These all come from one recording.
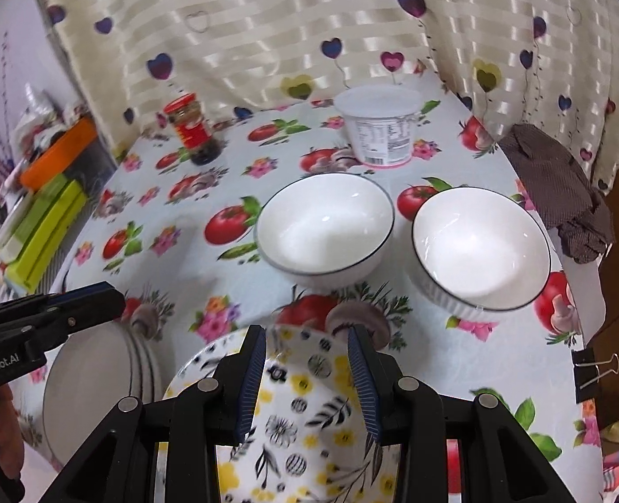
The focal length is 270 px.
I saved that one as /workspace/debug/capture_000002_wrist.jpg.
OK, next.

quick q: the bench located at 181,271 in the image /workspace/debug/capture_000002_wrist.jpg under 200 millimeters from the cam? No
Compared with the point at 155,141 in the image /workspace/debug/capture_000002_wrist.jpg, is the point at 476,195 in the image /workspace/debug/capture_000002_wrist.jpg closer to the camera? Yes
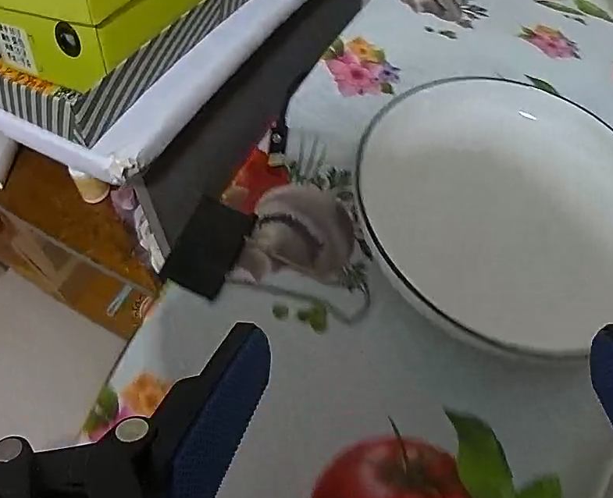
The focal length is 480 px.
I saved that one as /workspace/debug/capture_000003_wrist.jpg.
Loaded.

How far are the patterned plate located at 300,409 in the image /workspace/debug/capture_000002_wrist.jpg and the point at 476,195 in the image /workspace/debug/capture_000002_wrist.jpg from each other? In the real scene, the patterned plate located at 300,409 in the image /workspace/debug/capture_000002_wrist.jpg and the point at 476,195 in the image /workspace/debug/capture_000002_wrist.jpg are separated by 230 millimeters, point to point.
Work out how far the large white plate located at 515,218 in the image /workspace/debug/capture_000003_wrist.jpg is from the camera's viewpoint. Looking through the camera, the large white plate located at 515,218 in the image /workspace/debug/capture_000003_wrist.jpg is about 242 millimeters away.
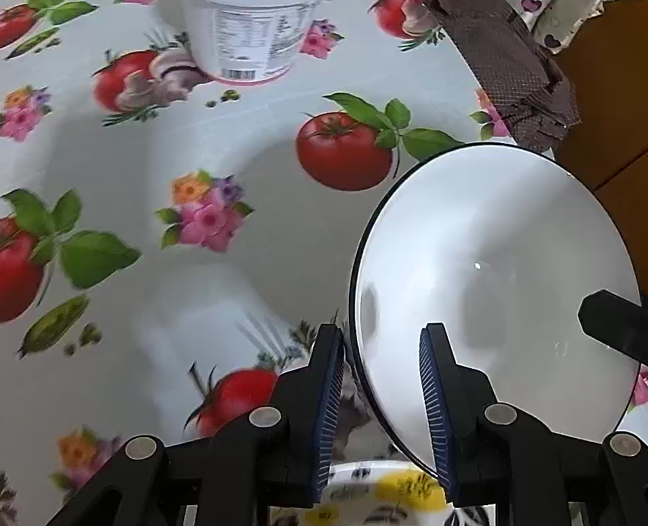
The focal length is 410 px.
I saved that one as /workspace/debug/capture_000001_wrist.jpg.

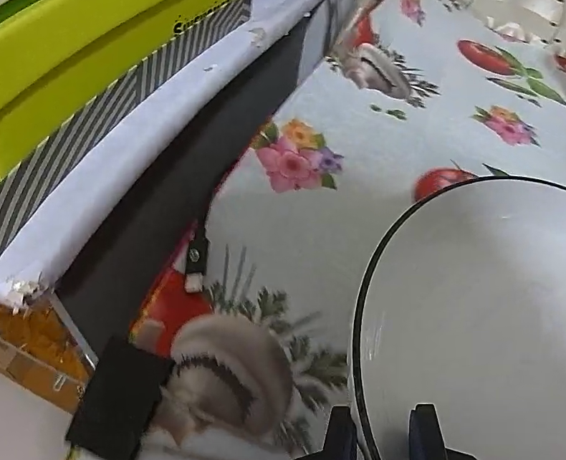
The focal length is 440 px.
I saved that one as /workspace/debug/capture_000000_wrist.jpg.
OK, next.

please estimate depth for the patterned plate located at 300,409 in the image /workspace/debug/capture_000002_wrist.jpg The distance from the camera to the patterned plate located at 300,409 in the image /workspace/debug/capture_000002_wrist.jpg is 182 millimeters.
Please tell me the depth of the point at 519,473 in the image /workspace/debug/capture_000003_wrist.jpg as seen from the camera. The point at 519,473 in the image /workspace/debug/capture_000003_wrist.jpg has a depth from the camera of 172 millimeters.
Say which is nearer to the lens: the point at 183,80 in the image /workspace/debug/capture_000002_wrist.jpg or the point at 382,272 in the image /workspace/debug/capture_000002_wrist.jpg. The point at 183,80 in the image /workspace/debug/capture_000002_wrist.jpg and the point at 382,272 in the image /workspace/debug/capture_000002_wrist.jpg differ in depth, and the closer of them is the point at 382,272 in the image /workspace/debug/capture_000002_wrist.jpg.
